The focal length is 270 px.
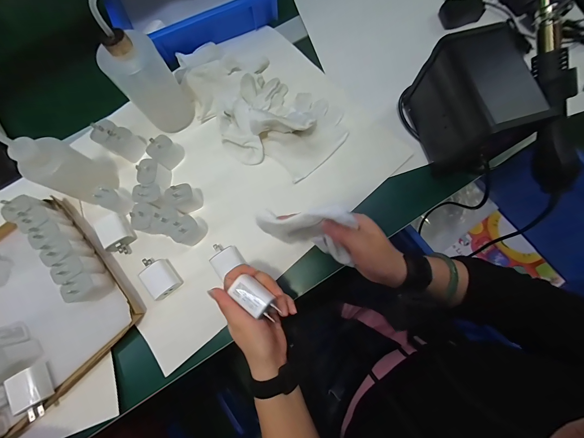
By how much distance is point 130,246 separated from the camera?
44.6 cm

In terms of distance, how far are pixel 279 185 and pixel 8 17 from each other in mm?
747

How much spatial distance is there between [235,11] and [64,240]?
1.544 ft

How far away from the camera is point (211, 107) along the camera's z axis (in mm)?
478

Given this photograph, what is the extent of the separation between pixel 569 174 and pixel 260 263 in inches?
18.05

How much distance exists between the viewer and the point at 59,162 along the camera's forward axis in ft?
1.220

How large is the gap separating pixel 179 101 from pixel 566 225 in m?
0.876

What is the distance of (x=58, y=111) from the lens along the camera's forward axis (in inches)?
23.38

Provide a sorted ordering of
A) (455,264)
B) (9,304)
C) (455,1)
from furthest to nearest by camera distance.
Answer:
(455,1), (9,304), (455,264)

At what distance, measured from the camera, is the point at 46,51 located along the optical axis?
655 mm

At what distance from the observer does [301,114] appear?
1.498ft

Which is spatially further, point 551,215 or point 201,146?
point 551,215

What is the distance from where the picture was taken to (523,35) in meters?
0.484

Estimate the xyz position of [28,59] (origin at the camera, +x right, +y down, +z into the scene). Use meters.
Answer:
(-0.599, -0.362, 0.634)

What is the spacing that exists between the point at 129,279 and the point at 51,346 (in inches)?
5.17

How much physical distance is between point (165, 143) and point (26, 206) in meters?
0.210

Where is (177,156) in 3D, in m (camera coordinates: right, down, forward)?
(-0.196, -0.108, 0.475)

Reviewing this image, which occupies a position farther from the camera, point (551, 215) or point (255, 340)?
point (551, 215)

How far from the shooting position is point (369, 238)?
0.298 metres

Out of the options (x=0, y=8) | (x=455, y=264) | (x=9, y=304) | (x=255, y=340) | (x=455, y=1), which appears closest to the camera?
(x=255, y=340)

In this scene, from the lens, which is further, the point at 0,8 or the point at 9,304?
the point at 0,8

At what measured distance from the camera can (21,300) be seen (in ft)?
1.402

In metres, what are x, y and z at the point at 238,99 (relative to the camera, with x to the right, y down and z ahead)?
(-0.093, -0.207, 0.475)
